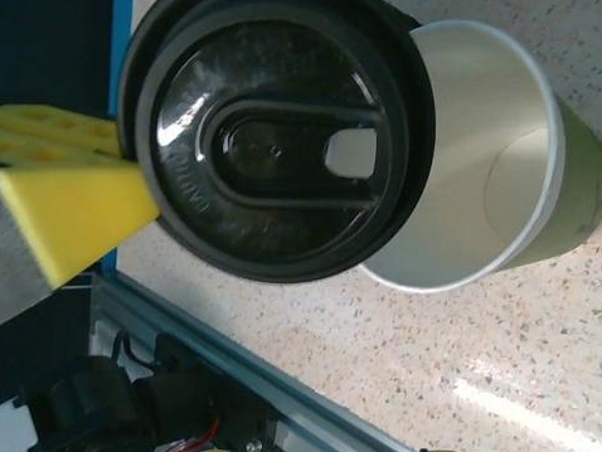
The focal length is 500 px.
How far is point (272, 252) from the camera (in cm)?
13.9
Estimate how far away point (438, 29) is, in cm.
15.5
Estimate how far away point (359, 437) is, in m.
0.340
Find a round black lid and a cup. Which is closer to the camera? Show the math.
Round black lid: pixel (270, 69), depth ≈ 12.0 cm
Cup: pixel (518, 192), depth ≈ 24.9 cm
Depths: 12.0 < 24.9
Answer: round black lid
